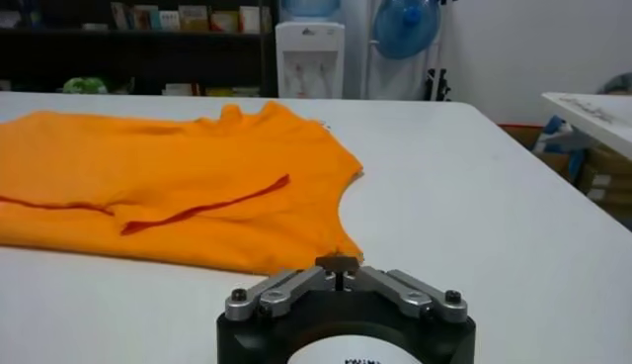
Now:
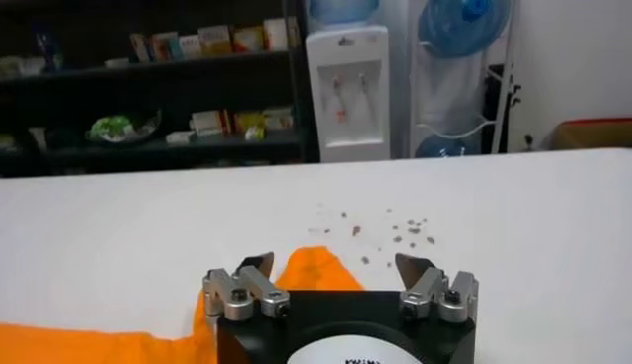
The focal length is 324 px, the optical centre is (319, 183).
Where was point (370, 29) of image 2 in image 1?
[330, 24]
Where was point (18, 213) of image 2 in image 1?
[45, 109]
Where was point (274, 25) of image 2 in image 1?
[248, 11]
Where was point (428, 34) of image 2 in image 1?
[376, 35]
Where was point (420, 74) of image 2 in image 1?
[372, 71]
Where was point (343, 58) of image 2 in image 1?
[305, 46]
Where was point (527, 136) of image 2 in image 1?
hidden
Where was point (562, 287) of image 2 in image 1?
[385, 142]
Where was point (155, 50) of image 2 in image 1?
[135, 20]
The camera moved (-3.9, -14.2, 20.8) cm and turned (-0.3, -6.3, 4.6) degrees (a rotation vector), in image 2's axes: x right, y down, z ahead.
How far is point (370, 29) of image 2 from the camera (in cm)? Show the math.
Same point in image 1: (330, 24)
Lens distortion: small
Without the rotation = (330, 24) rotated by (0.3, 6.3, -4.6) degrees = (353, 19)
Parallax in x = 353 - 370 = -17 px
Pixels from centre = 353 - 319 = 34 px
Depth = (focal length * move right - pixels from centre * move ahead) / parallax = (324 * (-3.9) - 34 * 20.8) / (-17) = (-1263.6 - 707.2) / (-17) = -1970.8 / (-17) = 115.9 cm
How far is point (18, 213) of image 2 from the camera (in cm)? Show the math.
Same point in image 1: (45, 109)
Lens distortion: small
Without the rotation = (45, 109) rotated by (0.3, 6.3, -4.6) degrees = (96, 132)
Parallax in y = 132 - 213 = -81 px
Pixels from centre = 132 - 183 = -51 px
Depth = (focal length * move down - pixels from centre * move ahead) / parallax = (324 * (-14.2) - (-51) * 20.8) / (-81) = (-4600.8 - (-1060.8)) / (-81) = -3540 / (-81) = 43.7 cm
